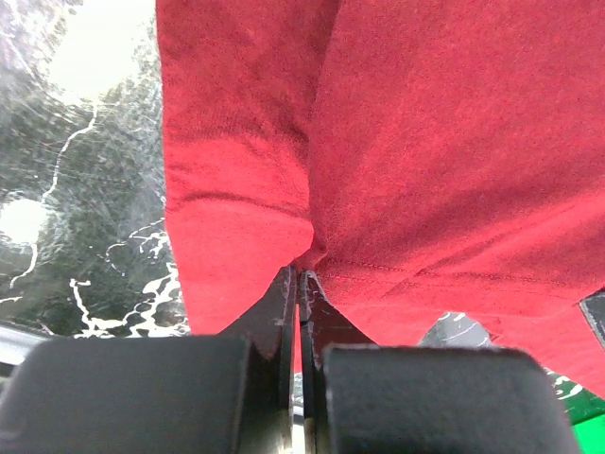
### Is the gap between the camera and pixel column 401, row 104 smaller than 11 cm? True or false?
False.

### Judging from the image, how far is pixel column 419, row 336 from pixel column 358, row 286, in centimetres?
14.0 cm.

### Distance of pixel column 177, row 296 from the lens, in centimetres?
24.7 cm.

